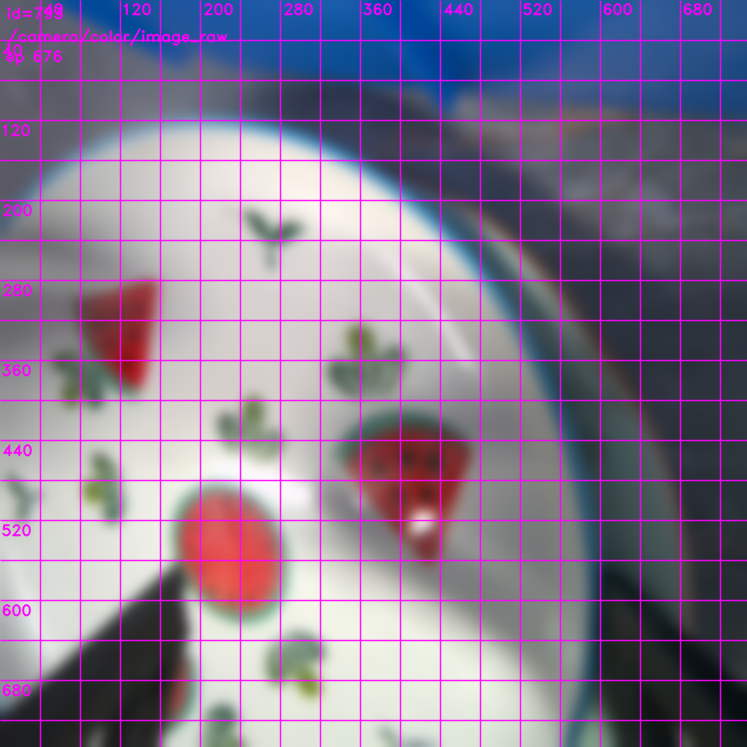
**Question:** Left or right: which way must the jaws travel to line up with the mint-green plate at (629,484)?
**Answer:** right

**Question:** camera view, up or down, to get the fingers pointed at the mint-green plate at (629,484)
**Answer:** up

